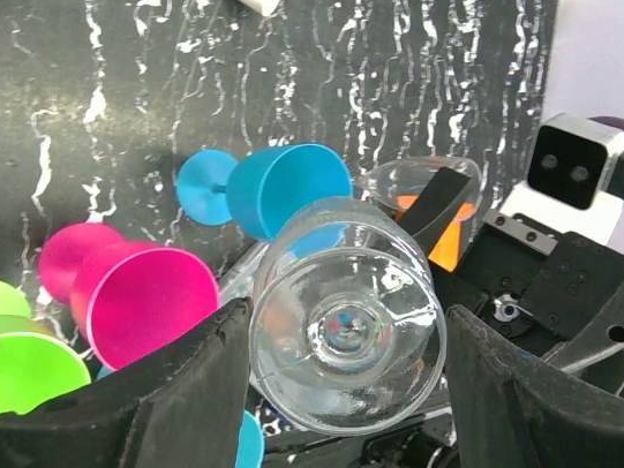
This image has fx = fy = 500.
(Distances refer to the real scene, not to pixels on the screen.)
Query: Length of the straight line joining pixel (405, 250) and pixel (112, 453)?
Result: 11.1 centimeters
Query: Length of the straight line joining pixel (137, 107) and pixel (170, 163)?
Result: 5.5 centimeters
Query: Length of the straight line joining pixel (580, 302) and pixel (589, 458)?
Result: 20.2 centimeters
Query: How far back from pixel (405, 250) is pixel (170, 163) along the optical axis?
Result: 32.4 centimeters
